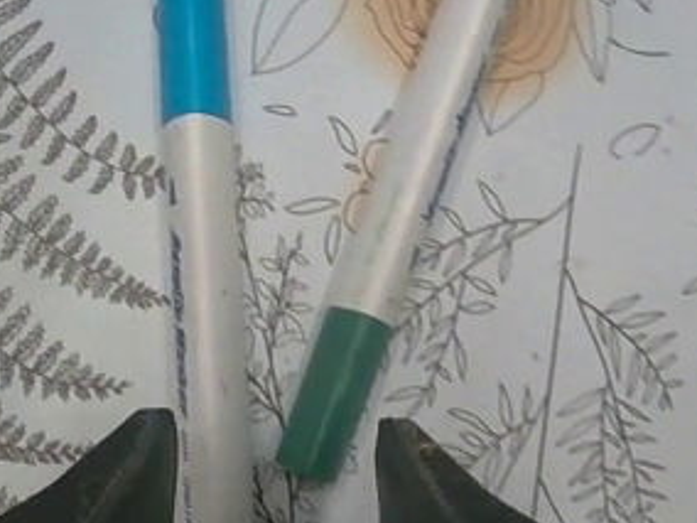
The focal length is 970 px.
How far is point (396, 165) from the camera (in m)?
0.174
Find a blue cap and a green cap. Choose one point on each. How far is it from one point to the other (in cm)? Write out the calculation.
Blue cap: pixel (195, 52), depth ≈ 17.1 cm
Green cap: pixel (337, 391), depth ≈ 17.1 cm
Offset in the image plane ≈ 6.5 cm
Depth offset = 17.1 - 17.1 = 0.0 cm
Distance = sqrt(offset in the image plane^2 + depth offset^2) = sqrt(6.5^2 + 0.0^2) = 6.5 cm
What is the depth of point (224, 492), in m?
0.170
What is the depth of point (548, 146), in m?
0.185
